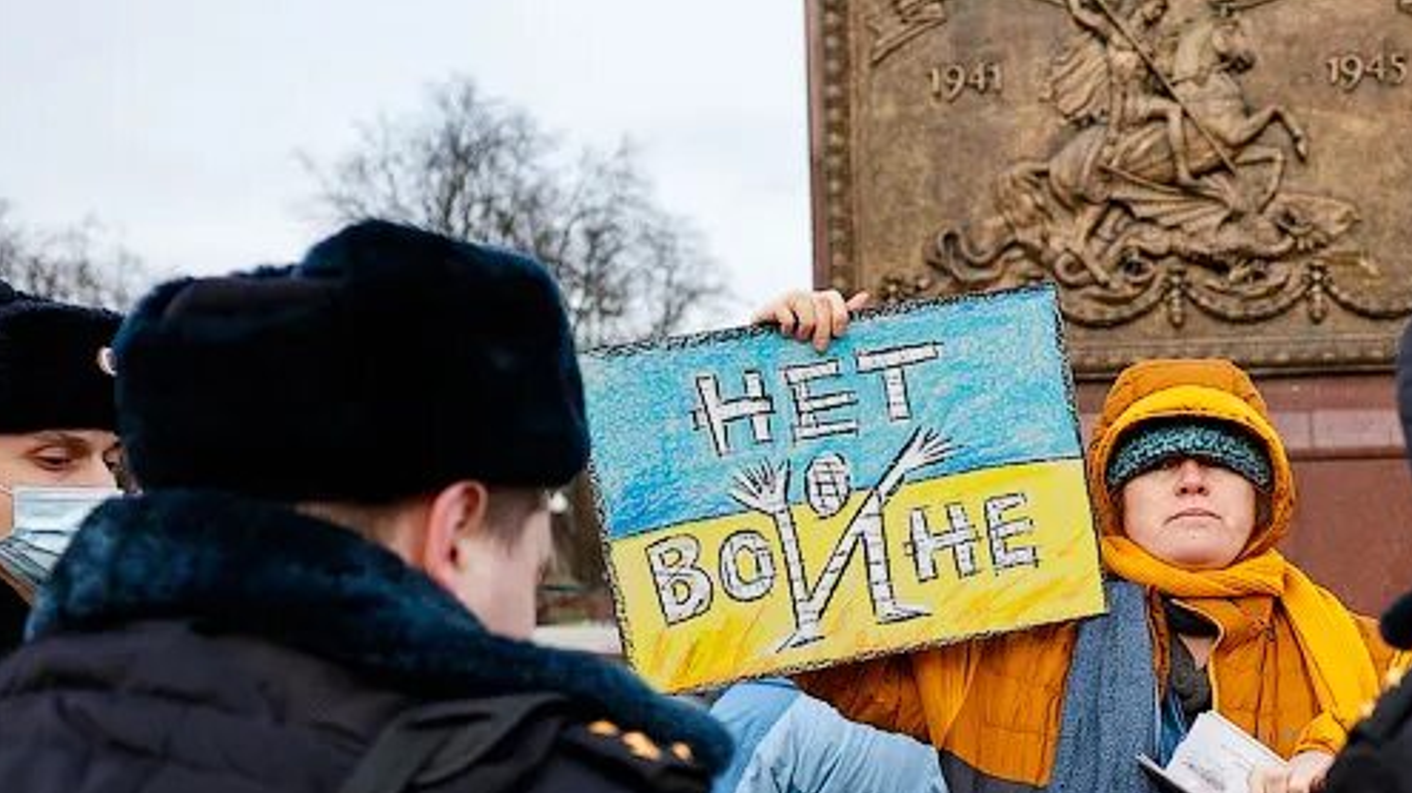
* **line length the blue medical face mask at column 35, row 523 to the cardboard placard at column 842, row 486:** 0.8 m
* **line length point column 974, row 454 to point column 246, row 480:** 1.2 m
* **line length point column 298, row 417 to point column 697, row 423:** 1.0 m
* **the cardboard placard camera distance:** 2.7 m
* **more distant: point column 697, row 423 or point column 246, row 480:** Point column 697, row 423
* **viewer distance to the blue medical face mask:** 2.6 m
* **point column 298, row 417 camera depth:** 1.7 m
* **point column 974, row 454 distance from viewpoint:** 2.7 m
